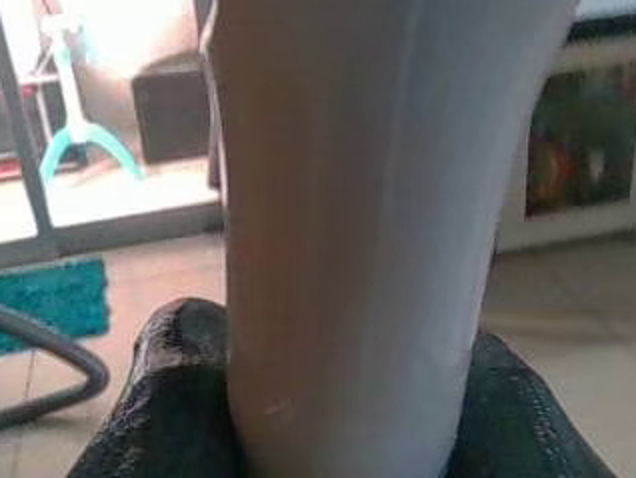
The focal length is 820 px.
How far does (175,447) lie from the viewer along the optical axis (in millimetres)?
64

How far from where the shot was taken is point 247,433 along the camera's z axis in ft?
0.217

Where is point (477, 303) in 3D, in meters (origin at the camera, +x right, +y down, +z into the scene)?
(0.012, 0.005, 0.061)

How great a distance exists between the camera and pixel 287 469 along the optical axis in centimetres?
6.5

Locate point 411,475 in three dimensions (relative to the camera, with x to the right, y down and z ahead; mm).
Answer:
(7, 19, 65)

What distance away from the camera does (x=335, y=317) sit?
0.185ft

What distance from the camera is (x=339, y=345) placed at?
5.7cm

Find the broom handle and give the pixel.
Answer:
(377,191)

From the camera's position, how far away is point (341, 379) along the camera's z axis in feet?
0.193

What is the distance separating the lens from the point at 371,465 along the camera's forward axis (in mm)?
63

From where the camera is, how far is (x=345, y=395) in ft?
0.195
